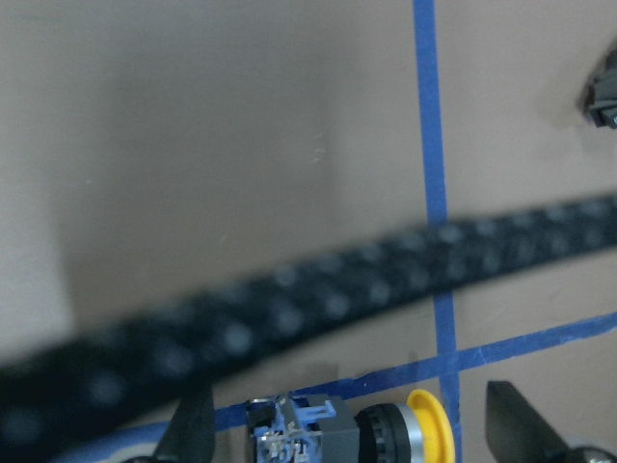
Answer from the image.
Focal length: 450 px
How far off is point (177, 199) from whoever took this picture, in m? 0.168
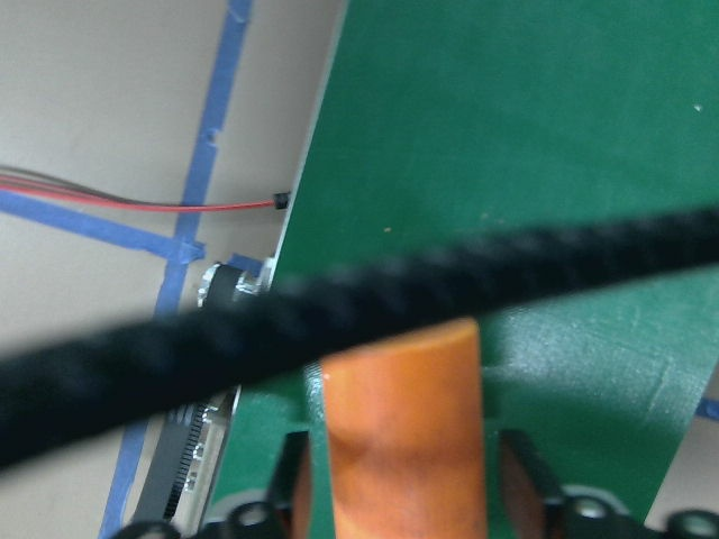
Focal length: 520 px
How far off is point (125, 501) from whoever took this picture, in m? 0.262
